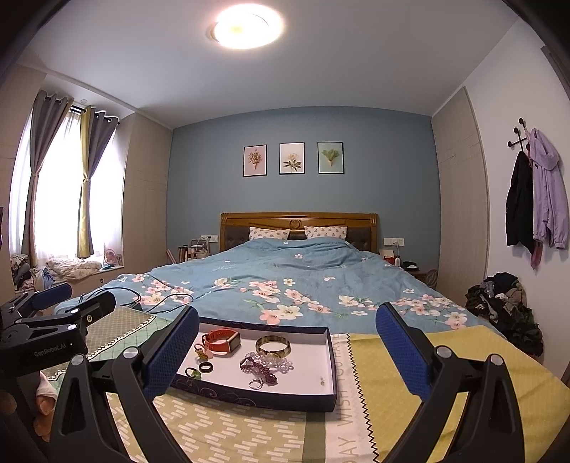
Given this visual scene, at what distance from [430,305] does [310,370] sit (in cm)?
69.7

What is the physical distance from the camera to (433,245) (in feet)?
7.299

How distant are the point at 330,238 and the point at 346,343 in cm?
178.1

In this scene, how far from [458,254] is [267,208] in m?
2.229

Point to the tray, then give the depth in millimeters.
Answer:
[331,359], 295 millimeters

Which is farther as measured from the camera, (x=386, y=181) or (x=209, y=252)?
(x=209, y=252)

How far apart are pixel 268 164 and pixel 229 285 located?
77.11 inches

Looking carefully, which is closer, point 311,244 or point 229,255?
point 229,255

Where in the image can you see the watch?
(220, 342)

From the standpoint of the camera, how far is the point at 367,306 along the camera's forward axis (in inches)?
32.42

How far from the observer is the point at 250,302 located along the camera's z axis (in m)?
0.709

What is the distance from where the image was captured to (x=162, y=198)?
269.2cm

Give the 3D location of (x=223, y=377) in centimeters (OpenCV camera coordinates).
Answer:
(-9.3, 19.3, 27.1)

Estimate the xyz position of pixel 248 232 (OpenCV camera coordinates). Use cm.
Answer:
(-43.5, -15.8, 247.1)

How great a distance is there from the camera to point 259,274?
3.504ft

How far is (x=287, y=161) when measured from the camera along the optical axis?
8.040 feet

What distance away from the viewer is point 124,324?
1.245ft

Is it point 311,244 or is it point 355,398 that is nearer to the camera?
point 355,398

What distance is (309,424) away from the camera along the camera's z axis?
0.618 feet
